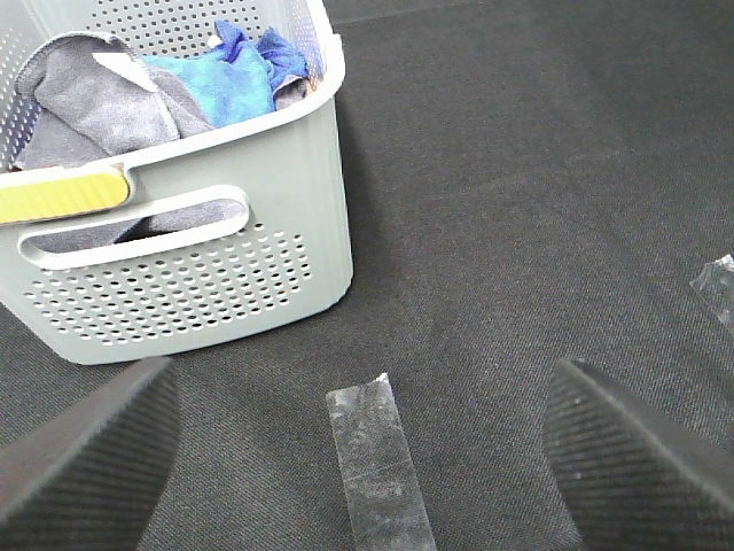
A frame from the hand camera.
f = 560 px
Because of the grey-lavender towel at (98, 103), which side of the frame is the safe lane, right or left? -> Right.
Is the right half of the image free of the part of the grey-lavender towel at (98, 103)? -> Yes.
